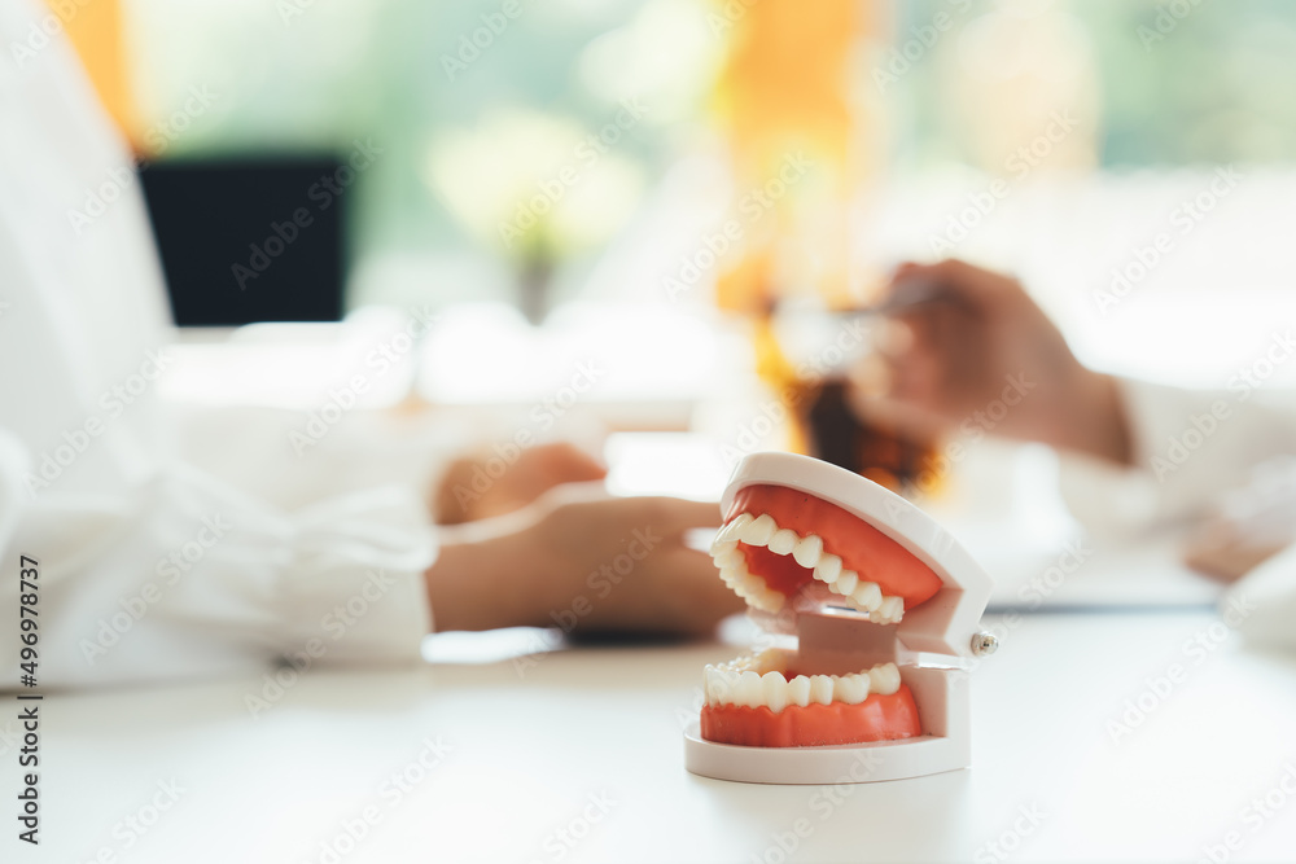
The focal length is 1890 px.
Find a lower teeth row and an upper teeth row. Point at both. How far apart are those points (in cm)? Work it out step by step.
Lower teeth row: at (795, 692), depth ≈ 41.5 cm
Upper teeth row: at (802, 557), depth ≈ 40.5 cm
Offset in the image plane ≈ 3.0 cm
Depth offset = 41.5 - 40.5 = 1.0 cm
Straight-line distance = √(offset in the image plane² + depth offset²) = √(3.0² + 1.0²) = 3.2 cm
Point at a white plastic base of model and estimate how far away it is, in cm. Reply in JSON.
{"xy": [856, 758], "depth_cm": 40.9}
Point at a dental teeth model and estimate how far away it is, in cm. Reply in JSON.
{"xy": [841, 632], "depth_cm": 44.0}
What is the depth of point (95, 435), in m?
0.597
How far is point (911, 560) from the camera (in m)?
0.414
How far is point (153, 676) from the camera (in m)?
0.524
